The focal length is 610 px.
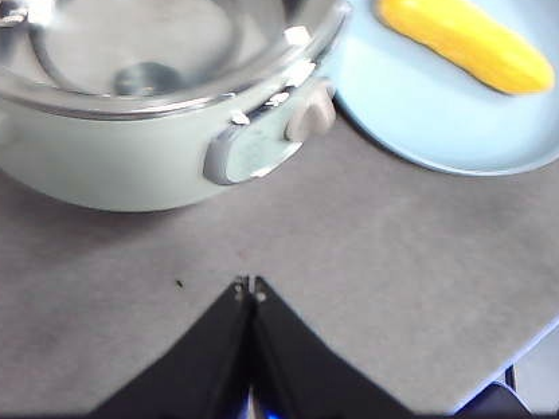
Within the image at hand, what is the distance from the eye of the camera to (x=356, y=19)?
45.4 centimetres

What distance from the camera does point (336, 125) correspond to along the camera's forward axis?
0.427 metres

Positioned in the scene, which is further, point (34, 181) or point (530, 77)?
point (530, 77)

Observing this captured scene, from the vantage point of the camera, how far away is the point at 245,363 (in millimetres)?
114

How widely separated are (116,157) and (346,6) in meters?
0.141

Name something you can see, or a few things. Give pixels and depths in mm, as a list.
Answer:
- plate [441,120]: 433 mm
- steamer [133,153]: 288 mm
- corn [464,32]: 425 mm

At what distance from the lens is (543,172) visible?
0.433 m

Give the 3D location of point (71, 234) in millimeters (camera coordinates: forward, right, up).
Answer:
(379, -130, -16)

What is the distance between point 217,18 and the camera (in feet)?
1.334

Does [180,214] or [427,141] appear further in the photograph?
[427,141]

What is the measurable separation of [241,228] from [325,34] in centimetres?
14.3

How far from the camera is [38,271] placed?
0.369 meters

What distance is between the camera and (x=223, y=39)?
404 millimetres

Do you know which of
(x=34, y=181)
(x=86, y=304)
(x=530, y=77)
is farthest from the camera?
(x=530, y=77)

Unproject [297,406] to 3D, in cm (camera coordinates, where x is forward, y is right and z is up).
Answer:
(8.2, 0.2, -2.6)

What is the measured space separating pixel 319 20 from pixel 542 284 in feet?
0.751

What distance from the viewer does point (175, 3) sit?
15.94 inches

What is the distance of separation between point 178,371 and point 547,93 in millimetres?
427
